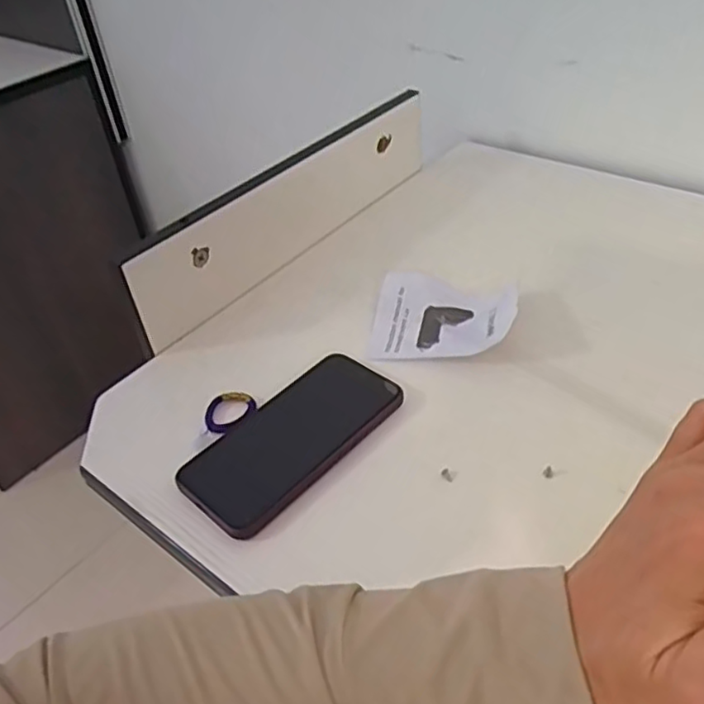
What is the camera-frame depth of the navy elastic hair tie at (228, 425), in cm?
49.5
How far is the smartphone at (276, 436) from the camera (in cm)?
46.9
